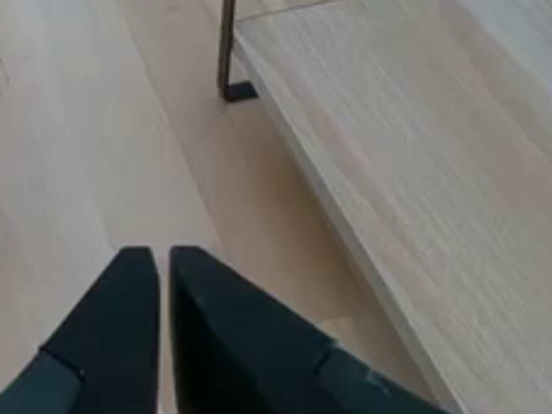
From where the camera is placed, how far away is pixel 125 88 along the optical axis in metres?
0.40

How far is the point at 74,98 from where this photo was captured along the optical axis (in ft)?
1.28

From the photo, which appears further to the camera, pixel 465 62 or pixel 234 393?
pixel 465 62

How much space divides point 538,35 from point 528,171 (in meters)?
0.09

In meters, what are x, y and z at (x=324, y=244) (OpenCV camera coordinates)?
(0.018, 0.015, 0.345)

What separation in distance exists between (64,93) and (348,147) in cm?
15.7

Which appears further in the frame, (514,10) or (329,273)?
(514,10)

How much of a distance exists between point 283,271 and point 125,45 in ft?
0.54

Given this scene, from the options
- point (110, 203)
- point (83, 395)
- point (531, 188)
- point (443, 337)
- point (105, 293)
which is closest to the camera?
point (83, 395)

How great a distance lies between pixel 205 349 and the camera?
8.6 centimetres

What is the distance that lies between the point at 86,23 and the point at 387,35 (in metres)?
0.17

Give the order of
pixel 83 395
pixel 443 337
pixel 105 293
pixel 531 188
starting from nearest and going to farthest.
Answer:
pixel 83 395 → pixel 105 293 → pixel 443 337 → pixel 531 188

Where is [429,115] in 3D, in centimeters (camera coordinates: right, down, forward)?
(5.9, -3.7, 33.8)

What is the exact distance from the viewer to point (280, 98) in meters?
0.34

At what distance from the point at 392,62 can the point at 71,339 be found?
30.7 centimetres

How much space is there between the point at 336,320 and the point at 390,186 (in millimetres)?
56

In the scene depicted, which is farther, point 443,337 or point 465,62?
point 465,62

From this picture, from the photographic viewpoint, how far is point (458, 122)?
1.114ft

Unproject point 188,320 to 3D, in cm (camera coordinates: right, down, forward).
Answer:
(-1.0, 1.3, 9.0)

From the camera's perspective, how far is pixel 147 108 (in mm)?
391

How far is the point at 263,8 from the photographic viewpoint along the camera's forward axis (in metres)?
0.45

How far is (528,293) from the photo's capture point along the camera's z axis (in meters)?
0.29

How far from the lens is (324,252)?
0.34 metres
